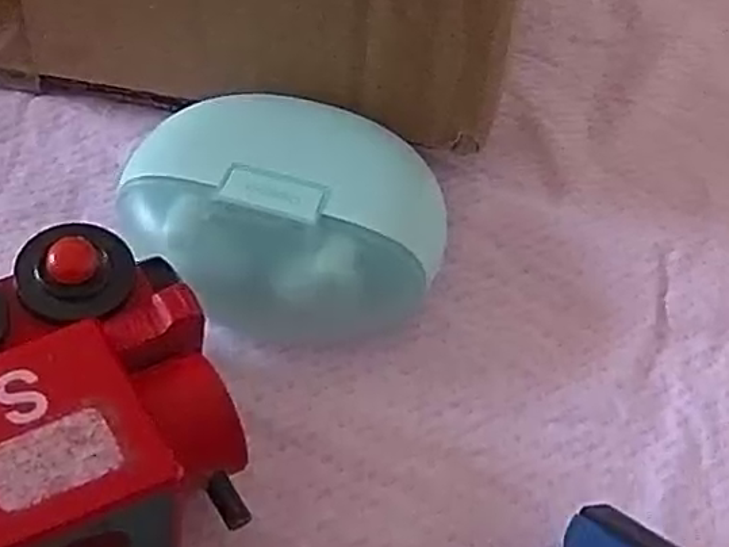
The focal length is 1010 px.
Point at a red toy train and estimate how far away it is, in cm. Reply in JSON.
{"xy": [53, 413], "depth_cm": 13.4}
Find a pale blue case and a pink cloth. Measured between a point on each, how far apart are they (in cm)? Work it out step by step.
Pale blue case: at (300, 218), depth ≈ 16.9 cm
Pink cloth: at (721, 303), depth ≈ 18.5 cm
Difference in the image plane ≈ 8.7 cm
Depth difference = 18.5 - 16.9 = 1.6 cm
Straight-line distance = √(difference in the image plane² + depth difference²) = √(8.7² + 1.6²) = 8.8 cm
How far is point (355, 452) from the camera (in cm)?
16.3
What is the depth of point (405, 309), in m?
0.175
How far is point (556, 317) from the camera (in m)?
0.183
